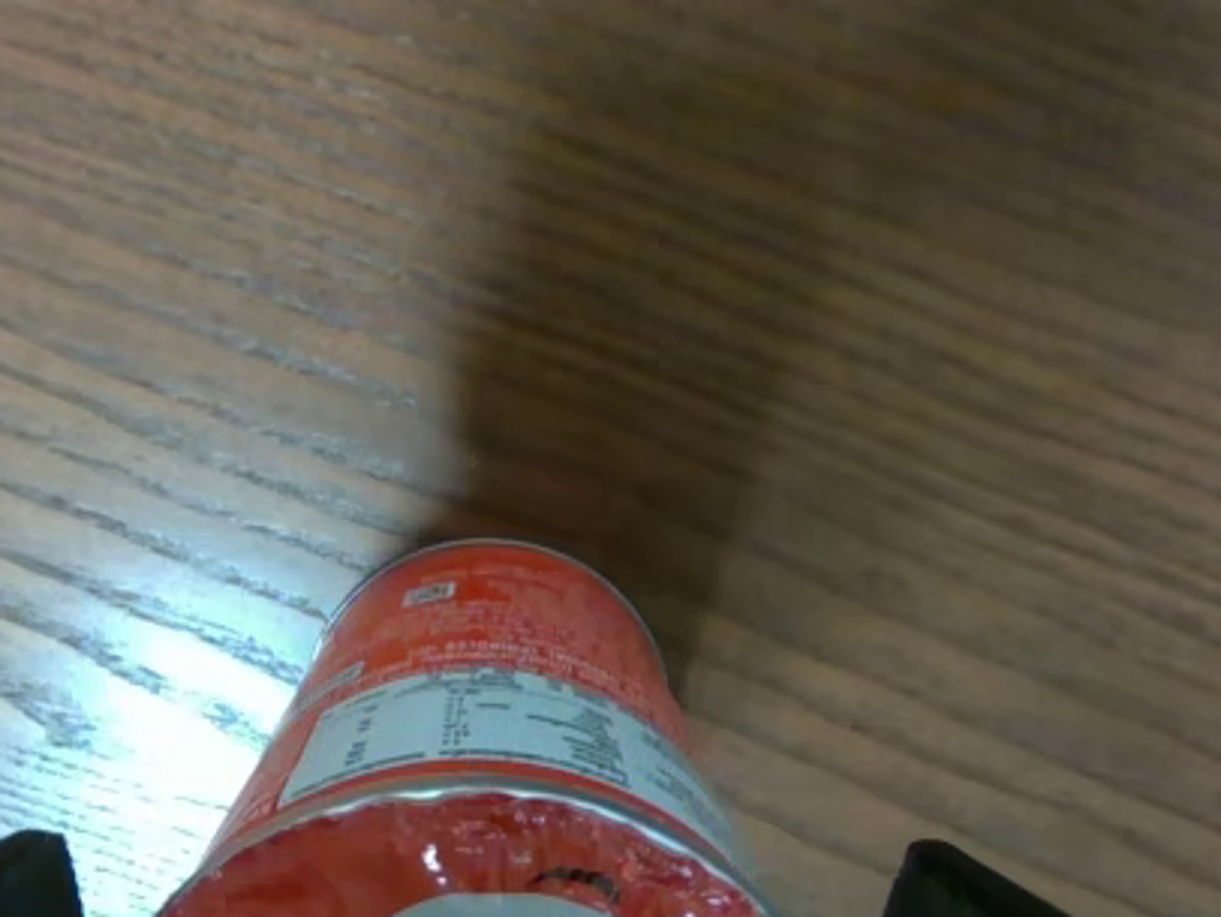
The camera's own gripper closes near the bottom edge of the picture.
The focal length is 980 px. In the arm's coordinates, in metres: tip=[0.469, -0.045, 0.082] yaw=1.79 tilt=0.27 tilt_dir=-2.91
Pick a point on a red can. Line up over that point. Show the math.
Red can: at (470, 915)
Going straight down, the gripper lands at: (463, 887)
Gap right in the image ≈ 0.001 m
Gap up in the image ≈ 0.006 m (measured parallel to the ground, though from here the point appears below the landing spot)
Image right, in the arm's axes = (cos(yaw), sin(yaw)) = (cos(1.79), sin(1.79)) = (-0.217, 0.976)
Image up, in the arm's axes = (-sin(yaw), cos(yaw)) = (-0.976, -0.217)
Move = gap right × image right + gap up × image up = 0.001 × (-0.217, 0.976) + 0.006 × (-0.976, -0.217) = (-0.006, 0.000) m
New position = tip + move = (0.469, -0.045) + (-0.006, 0.000) = (0.463, -0.045) m
Length of the move = √((-0.006)² + 0.000²) = 0.006 m
Already lined up (within 0.02 m)? 0.006 < 0.02, so yes
